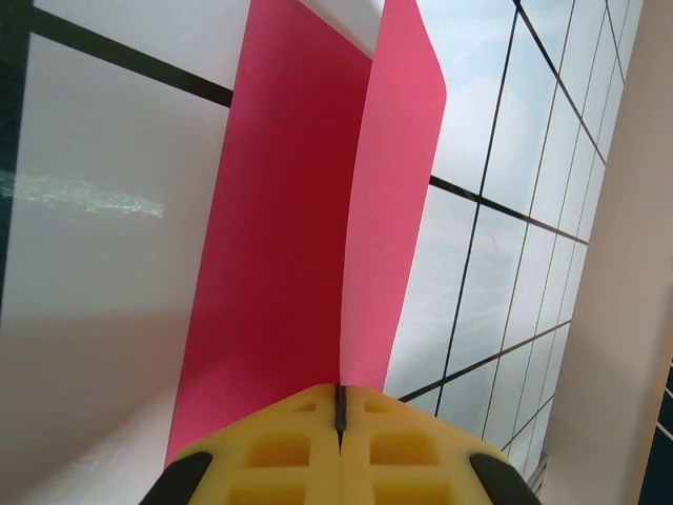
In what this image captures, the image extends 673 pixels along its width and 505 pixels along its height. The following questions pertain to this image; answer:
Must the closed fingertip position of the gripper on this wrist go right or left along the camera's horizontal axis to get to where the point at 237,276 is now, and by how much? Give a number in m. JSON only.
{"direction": "left", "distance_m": 0.026}

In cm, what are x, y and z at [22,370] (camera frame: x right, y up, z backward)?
(-5.5, -2.0, -7.3)

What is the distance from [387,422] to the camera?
0.241 ft

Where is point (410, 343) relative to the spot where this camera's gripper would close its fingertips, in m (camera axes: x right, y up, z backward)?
(0.033, -0.006, -0.095)

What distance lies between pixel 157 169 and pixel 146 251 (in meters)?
0.017

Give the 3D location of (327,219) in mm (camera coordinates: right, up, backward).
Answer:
(-2, 10, -122)

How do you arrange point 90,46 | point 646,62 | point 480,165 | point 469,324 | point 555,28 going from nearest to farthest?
point 90,46 < point 480,165 < point 469,324 < point 555,28 < point 646,62

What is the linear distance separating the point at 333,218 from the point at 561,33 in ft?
0.828

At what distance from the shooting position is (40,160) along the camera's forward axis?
69 millimetres

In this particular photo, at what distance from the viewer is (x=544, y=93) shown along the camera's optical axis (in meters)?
0.270

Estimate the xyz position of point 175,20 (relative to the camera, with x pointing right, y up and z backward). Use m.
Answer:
(-0.032, 0.046, -0.081)

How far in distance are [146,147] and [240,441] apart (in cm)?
5.8

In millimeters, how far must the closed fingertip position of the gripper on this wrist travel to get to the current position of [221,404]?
34

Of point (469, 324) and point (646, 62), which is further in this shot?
point (646, 62)

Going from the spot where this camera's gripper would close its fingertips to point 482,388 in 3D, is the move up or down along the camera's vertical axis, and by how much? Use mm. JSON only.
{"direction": "down", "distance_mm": 58}

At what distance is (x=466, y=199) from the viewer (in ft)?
0.676

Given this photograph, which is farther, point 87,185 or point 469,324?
point 469,324

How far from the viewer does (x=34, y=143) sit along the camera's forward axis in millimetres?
68

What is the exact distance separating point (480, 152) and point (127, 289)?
178 millimetres

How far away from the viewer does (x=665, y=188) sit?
519 millimetres

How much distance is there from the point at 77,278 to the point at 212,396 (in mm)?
46

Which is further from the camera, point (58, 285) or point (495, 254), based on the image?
point (495, 254)

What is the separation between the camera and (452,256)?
0.673 ft

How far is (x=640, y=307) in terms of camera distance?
0.530 meters

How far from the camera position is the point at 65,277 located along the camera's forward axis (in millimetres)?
75

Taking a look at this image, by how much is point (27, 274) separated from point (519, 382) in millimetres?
393

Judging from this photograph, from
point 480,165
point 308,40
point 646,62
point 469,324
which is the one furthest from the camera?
point 646,62
